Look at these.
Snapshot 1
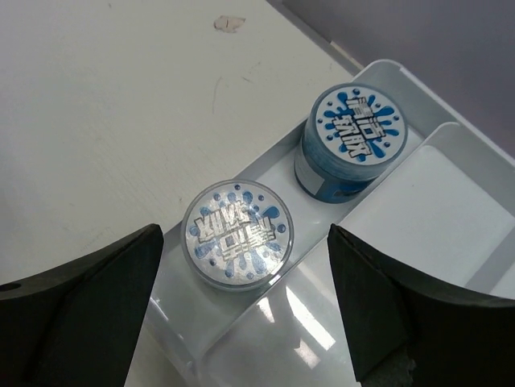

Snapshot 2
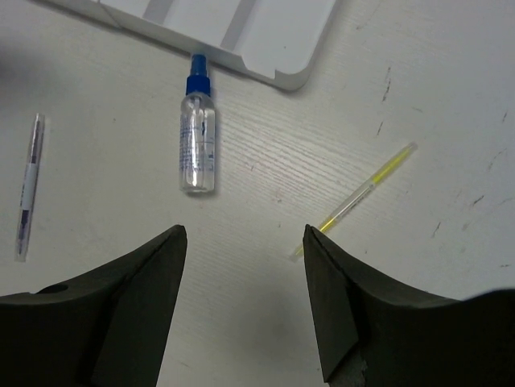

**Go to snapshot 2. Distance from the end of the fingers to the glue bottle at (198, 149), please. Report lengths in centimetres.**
The glue bottle at (198, 149) is 15.2 cm away.

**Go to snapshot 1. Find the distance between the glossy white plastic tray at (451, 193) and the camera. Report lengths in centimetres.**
It's roughly 26.1 cm from the lens.

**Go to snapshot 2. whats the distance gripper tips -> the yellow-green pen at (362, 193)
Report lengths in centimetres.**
Estimated at 17.4 cm.

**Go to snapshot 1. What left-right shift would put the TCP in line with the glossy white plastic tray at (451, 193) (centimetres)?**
My estimate is 16.7 cm right.

